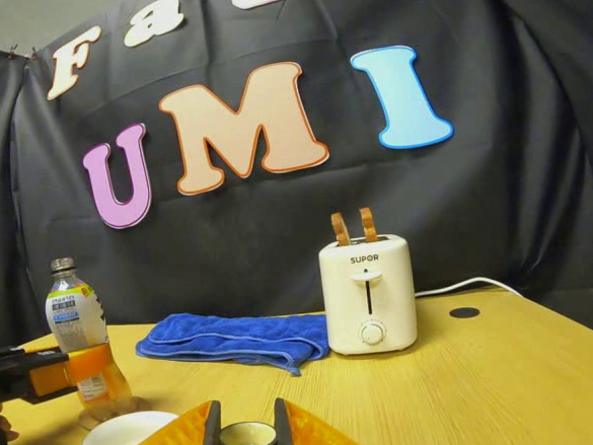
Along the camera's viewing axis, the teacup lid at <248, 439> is 0.105 m out.
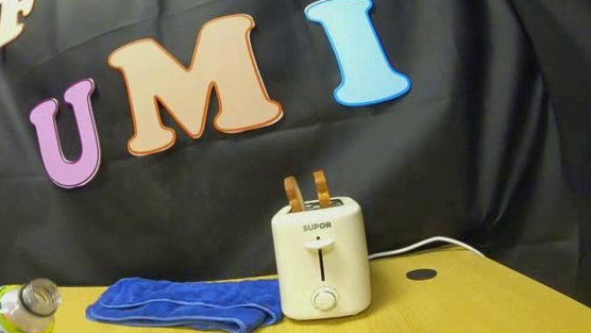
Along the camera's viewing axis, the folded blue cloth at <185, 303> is 0.473 m out.
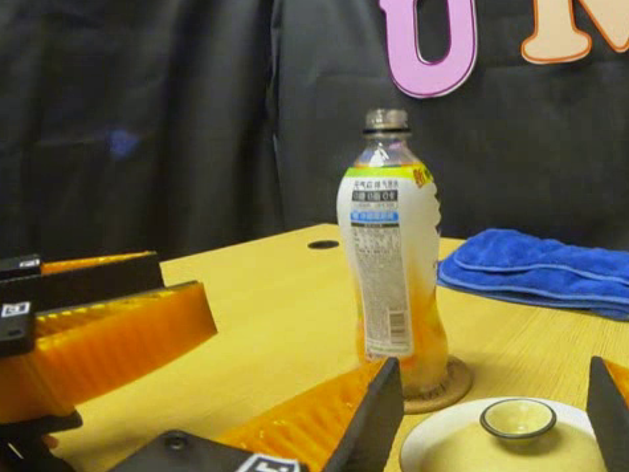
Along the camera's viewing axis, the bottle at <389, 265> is 0.240 m out.
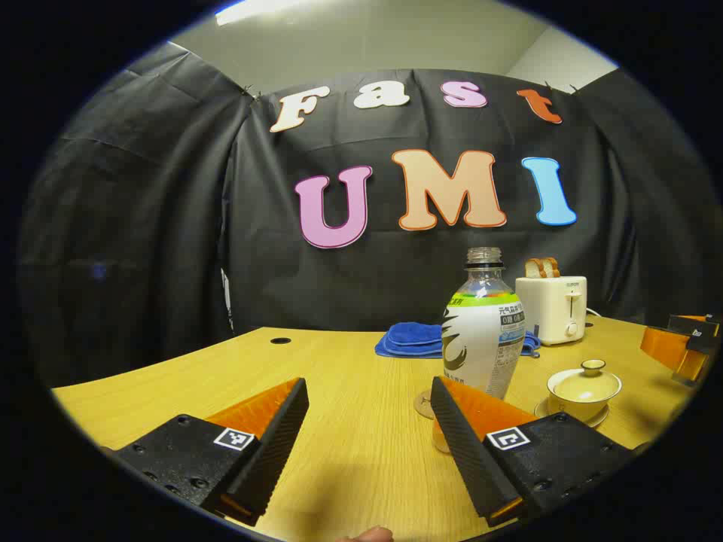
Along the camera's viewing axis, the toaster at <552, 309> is 0.368 m out.
